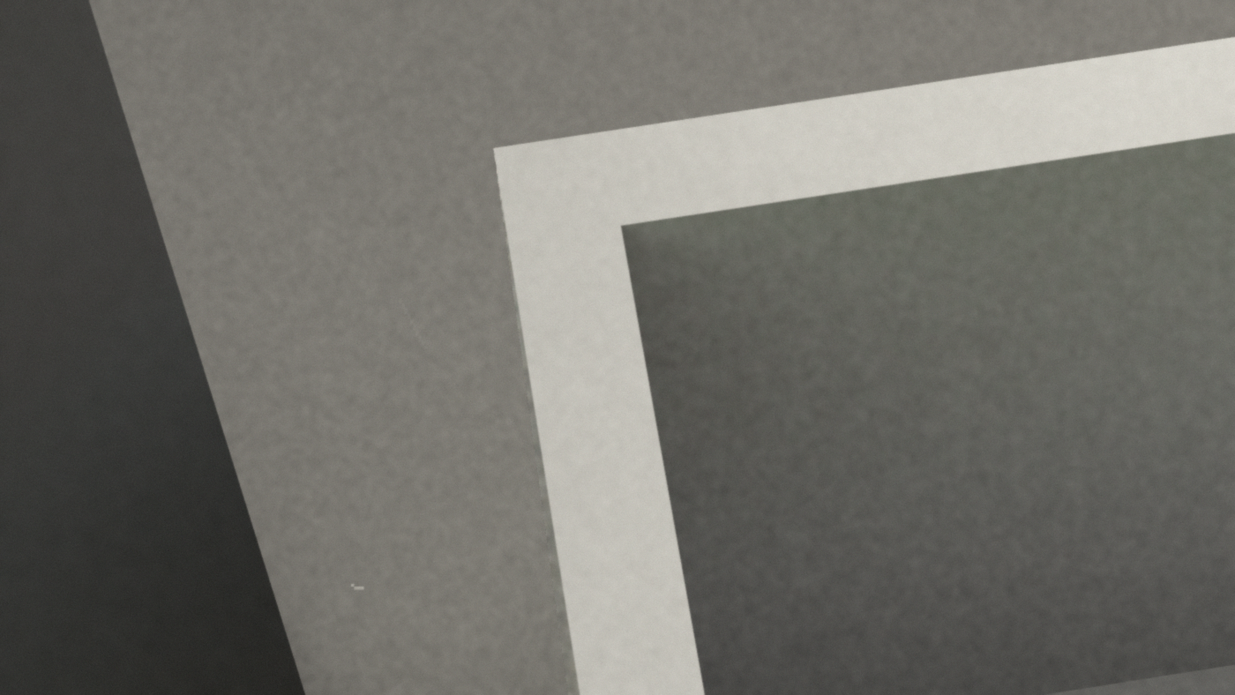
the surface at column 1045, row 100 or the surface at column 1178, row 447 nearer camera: The surface at column 1045, row 100.
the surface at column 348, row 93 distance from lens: 611 millimetres.
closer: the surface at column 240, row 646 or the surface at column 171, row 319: The surface at column 171, row 319.
